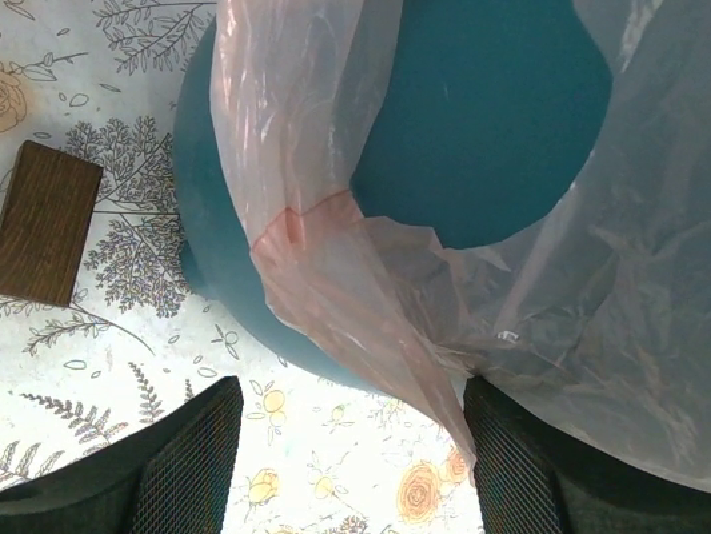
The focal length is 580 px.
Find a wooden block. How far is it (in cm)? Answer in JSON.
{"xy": [55, 180], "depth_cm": 22.2}
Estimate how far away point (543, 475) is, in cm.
8.9
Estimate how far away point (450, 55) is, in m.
0.14
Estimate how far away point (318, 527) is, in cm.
31.9
